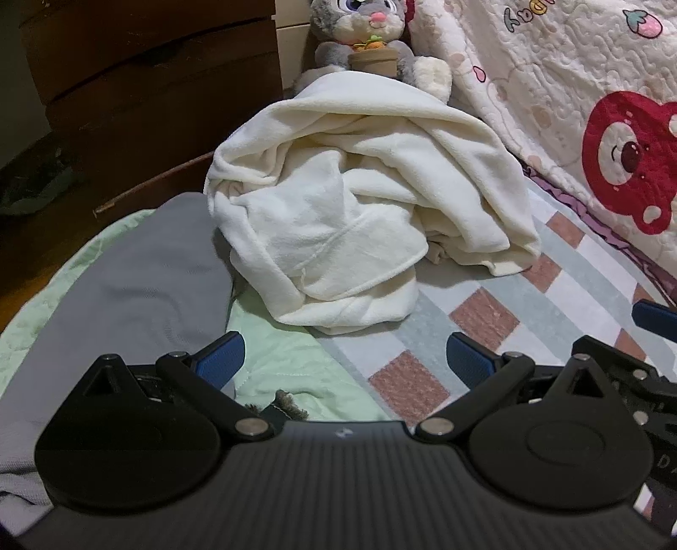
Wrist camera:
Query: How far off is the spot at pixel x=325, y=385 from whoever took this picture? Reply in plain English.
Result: The range from the camera to the spot at pixel x=325, y=385 is 288mm.
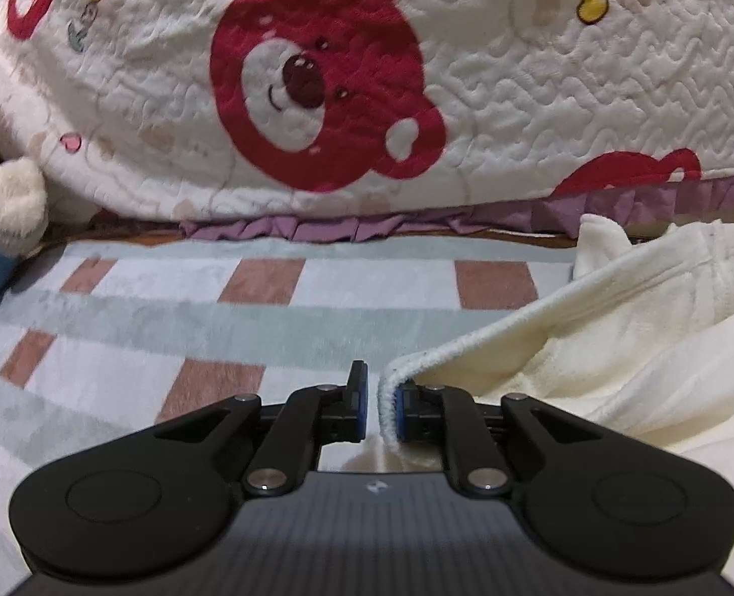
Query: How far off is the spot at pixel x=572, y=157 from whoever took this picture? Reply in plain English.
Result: The range from the camera to the spot at pixel x=572, y=157 is 305mm.
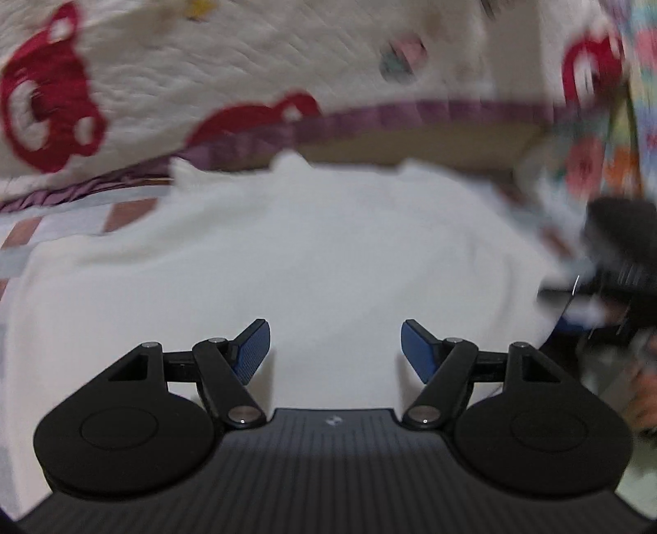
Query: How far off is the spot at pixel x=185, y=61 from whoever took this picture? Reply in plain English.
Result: The range from the camera to the spot at pixel x=185, y=61 is 299mm.
